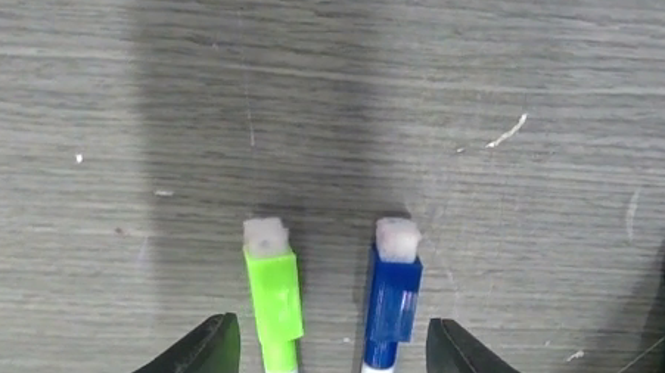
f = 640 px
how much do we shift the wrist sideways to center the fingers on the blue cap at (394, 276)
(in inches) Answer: 0.6 in to the right
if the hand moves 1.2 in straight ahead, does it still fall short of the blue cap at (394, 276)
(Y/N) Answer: N
